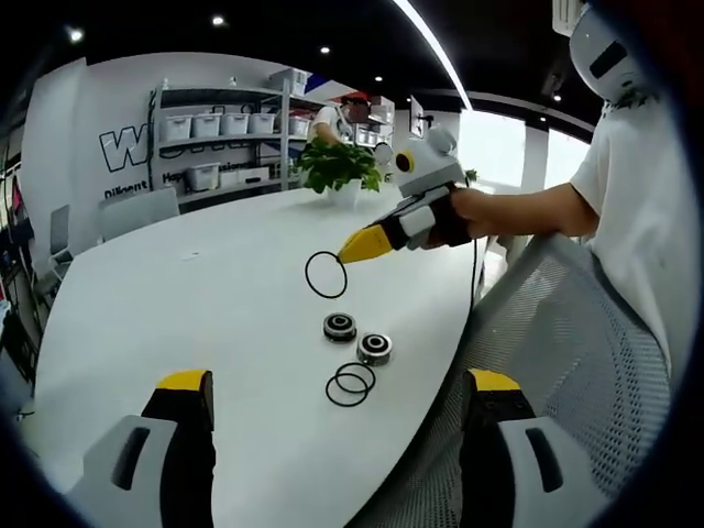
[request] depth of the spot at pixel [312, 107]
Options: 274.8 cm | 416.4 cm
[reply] 274.8 cm
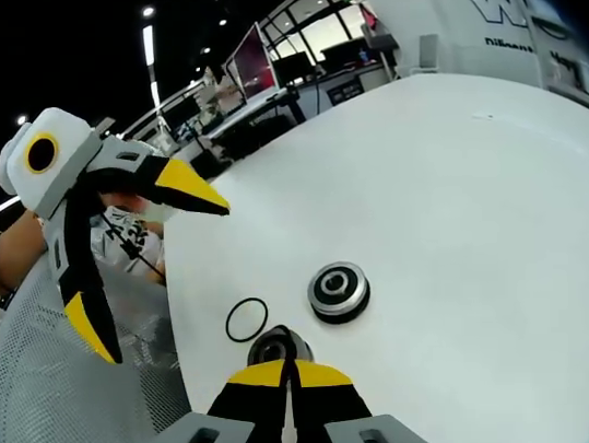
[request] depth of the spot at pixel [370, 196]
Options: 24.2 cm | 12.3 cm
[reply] 24.2 cm
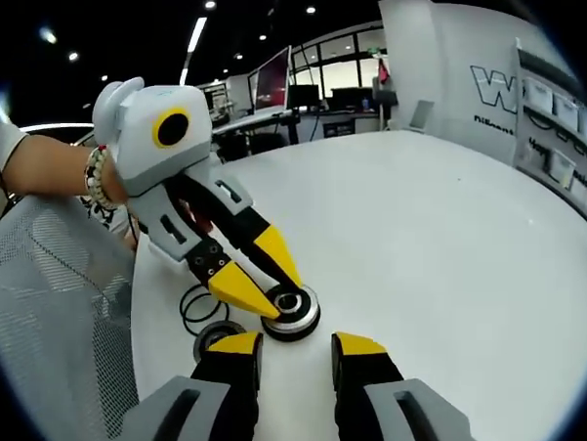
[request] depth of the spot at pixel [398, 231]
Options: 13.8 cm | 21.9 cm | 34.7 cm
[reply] 21.9 cm
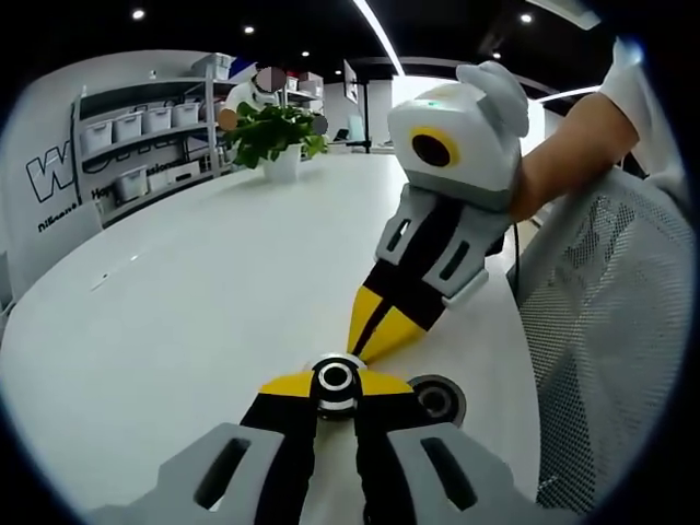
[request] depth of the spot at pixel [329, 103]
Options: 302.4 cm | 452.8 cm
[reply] 452.8 cm
